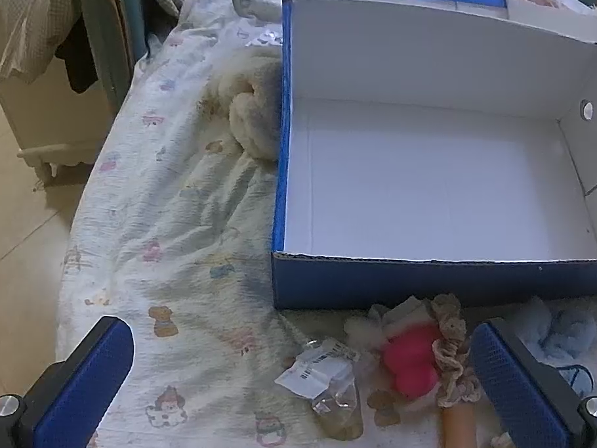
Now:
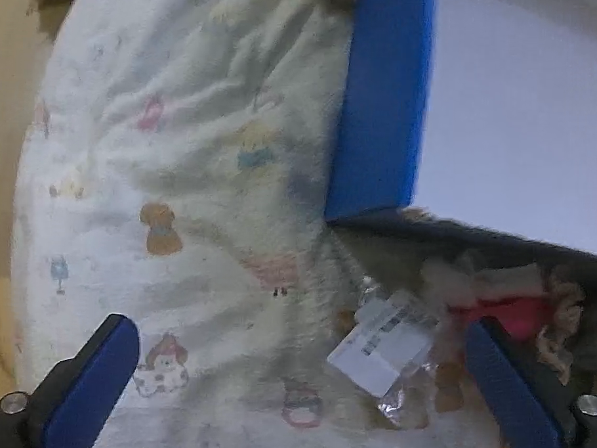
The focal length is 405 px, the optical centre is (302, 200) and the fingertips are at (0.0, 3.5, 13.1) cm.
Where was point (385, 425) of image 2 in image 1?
[332, 436]
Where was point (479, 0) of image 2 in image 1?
[369, 135]
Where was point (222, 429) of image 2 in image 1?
out of view
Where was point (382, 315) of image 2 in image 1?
[315, 355]
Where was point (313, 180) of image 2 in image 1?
[263, 282]
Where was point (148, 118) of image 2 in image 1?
[150, 254]
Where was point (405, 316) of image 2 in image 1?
[331, 354]
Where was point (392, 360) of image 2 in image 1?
[322, 379]
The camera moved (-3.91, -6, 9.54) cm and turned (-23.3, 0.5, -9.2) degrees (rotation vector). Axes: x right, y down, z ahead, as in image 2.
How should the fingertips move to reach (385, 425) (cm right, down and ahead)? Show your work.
Match in image 1: (332, 436)
Lens distortion: large, but it has little effect on this depth
With the camera's turn undone = (332, 436) rotated by (23.3, -0.5, 9.2) degrees = (304, 251)
Shift in y = 251 − 425 = -174 px
Pixels from centre = 251 − 200 = 51 px
Depth = (focal length × move down − pixels from centre × move ahead) ÷ shift = (405 × (-6) − 51 × 9.54) ÷ (-174) = (-2430 − 486.54) ÷ (-174) = -2916.54 ÷ (-174) = 16.8 cm
Right of the camera ≈ 3.9 cm
Down from the camera ≈ 10.7 cm
Offset = (right, down, depth) − fingertips = (3.9, 10.7, 16.8) − (0.0, 3.5, 13.1) = (3.9, 7.2, 3.7) cm
If I closed now, would that point be between the fingertips? no
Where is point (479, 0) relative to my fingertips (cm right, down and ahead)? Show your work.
Match in image 1: (369, 135)
Lens distortion: too large to triangulate
Depth by eye ≈ 24.1 cm
Right of the camera ≈ 12.6 cm
Down from the camera ≈ -14.1 cm
Offset = (right, down, depth) − fingertips = (12.6, -14.1, 24.1) − (0.0, 3.5, 13.1) = (12.6, -17.6, 11.0) cm
If I closed now, would that point be between the fingertips? no
